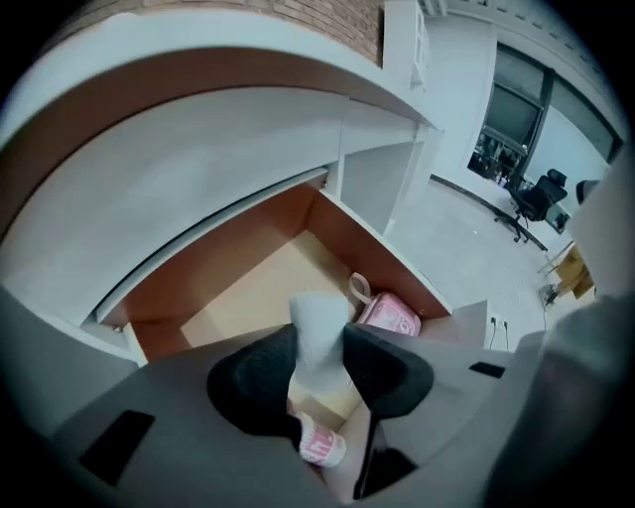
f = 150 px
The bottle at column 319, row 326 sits 0.09 metres from the camera.
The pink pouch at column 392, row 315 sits 0.20 metres from the camera.
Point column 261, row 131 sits 0.09 metres from the camera.
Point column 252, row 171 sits 0.11 metres from the camera.
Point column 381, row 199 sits 0.70 metres from the camera.
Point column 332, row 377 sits 0.09 metres from the camera.
